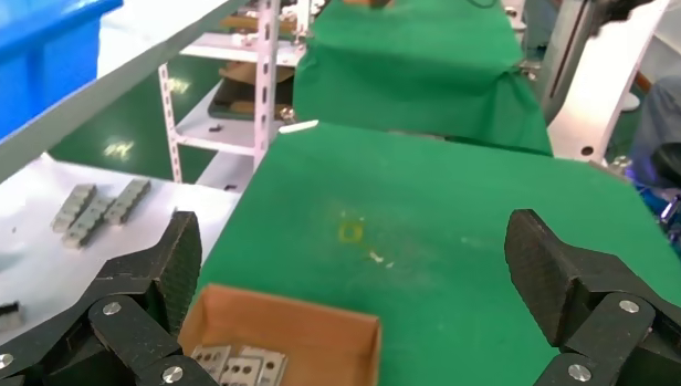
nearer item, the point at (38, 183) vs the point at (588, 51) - the point at (38, 183)
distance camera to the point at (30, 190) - 81.2 centimetres
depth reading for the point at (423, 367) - 46.5 centimetres
